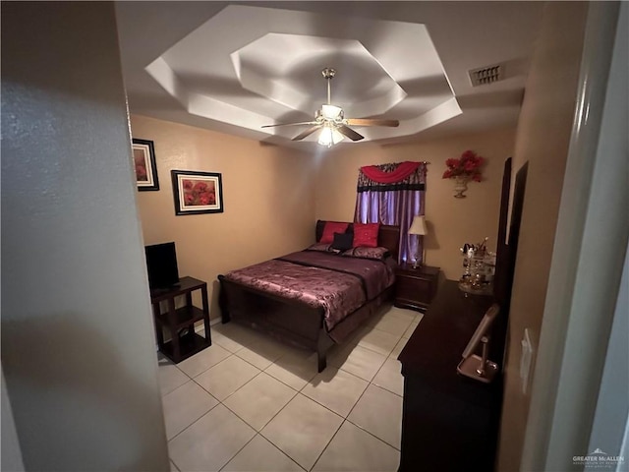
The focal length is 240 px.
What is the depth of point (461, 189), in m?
3.272
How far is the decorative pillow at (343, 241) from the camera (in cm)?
384.2
